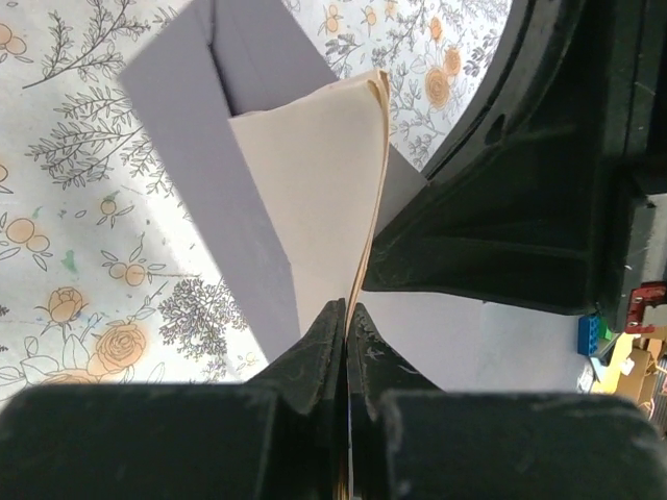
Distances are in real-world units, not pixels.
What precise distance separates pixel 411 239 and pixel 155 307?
194mm

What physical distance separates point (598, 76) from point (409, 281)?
88 millimetres

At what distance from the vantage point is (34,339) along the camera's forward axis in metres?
0.238

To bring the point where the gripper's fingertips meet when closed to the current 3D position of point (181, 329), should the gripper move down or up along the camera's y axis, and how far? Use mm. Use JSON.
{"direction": "down", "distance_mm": 31}

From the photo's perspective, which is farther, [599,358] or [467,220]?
[599,358]

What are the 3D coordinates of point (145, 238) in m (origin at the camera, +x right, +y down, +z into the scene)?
(-0.112, -0.007, 0.272)

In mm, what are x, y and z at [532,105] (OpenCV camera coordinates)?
(45, -33, 99)

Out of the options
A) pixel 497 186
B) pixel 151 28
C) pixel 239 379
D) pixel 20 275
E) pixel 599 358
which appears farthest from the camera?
pixel 599 358

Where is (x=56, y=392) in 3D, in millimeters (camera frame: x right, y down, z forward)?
(-21, 11, 34)

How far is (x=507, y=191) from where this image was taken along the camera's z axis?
0.124m

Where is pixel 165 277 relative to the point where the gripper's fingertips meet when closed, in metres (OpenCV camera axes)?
(-0.108, -0.003, 0.133)

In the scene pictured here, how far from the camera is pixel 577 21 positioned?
3.38 inches

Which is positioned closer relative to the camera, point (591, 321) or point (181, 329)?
point (181, 329)

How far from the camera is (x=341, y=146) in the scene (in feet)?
0.362

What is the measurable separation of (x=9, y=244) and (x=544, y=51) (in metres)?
0.251

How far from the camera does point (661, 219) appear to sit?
9.8 centimetres

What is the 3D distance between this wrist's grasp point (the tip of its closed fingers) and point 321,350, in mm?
51

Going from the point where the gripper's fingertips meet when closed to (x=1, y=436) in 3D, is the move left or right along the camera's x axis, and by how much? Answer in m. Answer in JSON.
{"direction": "left", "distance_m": 0.028}

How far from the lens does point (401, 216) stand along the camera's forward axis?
0.145 meters

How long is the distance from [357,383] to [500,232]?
2.99 inches

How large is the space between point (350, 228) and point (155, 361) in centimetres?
21.2

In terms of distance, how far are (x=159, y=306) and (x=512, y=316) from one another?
46.4 cm

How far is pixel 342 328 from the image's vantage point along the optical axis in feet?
0.379

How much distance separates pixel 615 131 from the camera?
3.74 inches

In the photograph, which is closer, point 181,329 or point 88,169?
point 88,169

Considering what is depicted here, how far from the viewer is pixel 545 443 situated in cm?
3.0

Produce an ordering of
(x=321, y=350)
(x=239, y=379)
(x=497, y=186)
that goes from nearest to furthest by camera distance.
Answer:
(x=321, y=350) → (x=497, y=186) → (x=239, y=379)
